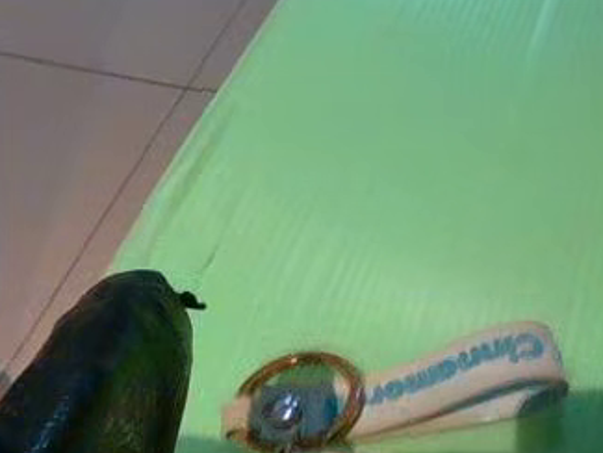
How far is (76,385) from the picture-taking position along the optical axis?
74 mm

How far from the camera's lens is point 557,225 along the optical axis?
0.537ft

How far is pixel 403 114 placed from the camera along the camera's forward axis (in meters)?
0.197

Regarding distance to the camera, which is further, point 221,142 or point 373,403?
point 221,142

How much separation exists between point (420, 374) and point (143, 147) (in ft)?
2.887

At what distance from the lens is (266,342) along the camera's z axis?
16.1 centimetres

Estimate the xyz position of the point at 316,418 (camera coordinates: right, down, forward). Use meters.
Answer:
(0.003, 0.038, 0.146)

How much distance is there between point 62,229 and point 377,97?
0.804 m

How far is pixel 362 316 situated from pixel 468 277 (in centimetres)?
2.4

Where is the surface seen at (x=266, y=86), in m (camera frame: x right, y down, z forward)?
(-0.009, -0.038, 0.209)

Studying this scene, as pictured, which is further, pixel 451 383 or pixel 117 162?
pixel 117 162

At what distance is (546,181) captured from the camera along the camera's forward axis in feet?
0.563

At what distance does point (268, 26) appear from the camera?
8.80 inches

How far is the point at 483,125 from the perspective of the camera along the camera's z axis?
18.6cm

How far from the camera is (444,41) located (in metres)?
0.209

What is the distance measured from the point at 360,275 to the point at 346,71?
0.224ft

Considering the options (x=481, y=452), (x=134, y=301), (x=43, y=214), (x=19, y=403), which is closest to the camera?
(x=19, y=403)

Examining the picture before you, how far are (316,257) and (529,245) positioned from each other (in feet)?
0.157

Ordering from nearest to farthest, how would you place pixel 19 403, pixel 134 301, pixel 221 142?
pixel 19 403 < pixel 134 301 < pixel 221 142

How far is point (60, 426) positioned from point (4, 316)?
2.915 ft

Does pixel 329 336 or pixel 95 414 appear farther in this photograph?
pixel 329 336

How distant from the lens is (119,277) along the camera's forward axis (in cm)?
10.2

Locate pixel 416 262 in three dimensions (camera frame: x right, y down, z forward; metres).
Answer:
(0.025, 0.008, 0.165)
